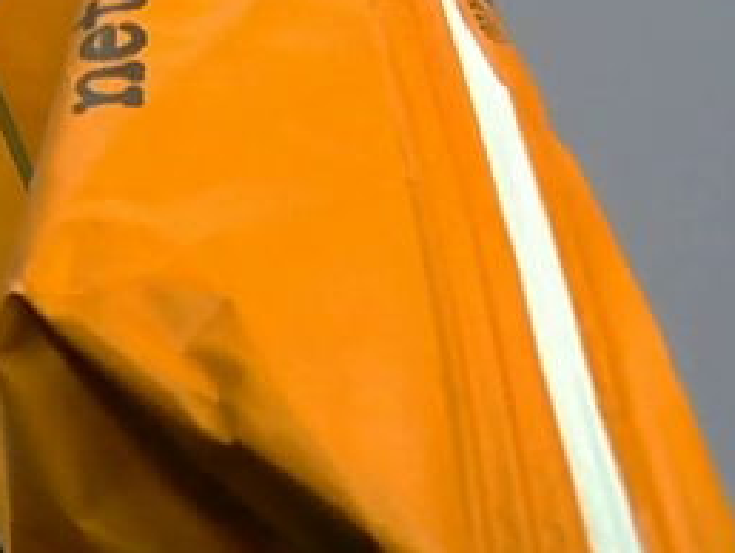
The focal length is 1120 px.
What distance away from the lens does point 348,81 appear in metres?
0.092

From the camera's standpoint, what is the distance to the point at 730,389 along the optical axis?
0.562m

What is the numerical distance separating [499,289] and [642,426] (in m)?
0.014

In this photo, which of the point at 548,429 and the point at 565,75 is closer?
the point at 548,429

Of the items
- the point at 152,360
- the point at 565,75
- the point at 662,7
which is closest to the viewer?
the point at 152,360

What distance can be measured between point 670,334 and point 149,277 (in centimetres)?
53.2

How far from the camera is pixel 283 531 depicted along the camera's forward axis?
6.9 cm

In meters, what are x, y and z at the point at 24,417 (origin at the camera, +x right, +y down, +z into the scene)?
(-0.022, 0.009, 0.069)

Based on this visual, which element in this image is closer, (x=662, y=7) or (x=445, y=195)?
(x=445, y=195)

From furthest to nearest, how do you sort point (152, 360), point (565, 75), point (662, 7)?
1. point (565, 75)
2. point (662, 7)
3. point (152, 360)

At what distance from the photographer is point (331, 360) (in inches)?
2.87

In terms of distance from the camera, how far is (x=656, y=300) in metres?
0.581

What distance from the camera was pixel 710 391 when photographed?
1.869 feet

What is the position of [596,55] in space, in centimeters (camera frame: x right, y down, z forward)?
(11.1, -10.9, 57.9)

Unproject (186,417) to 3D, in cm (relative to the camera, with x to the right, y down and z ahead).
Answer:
(-1.1, 0.9, 6.7)

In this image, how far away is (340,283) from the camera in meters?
0.078

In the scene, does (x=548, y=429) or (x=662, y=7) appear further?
(x=662, y=7)

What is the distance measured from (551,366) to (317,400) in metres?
0.020

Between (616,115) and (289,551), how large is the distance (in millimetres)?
527

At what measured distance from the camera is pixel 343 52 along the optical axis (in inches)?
3.72

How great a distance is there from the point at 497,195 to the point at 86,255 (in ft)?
0.112

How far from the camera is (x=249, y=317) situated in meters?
0.072

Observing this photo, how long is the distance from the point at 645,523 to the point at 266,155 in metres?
0.037
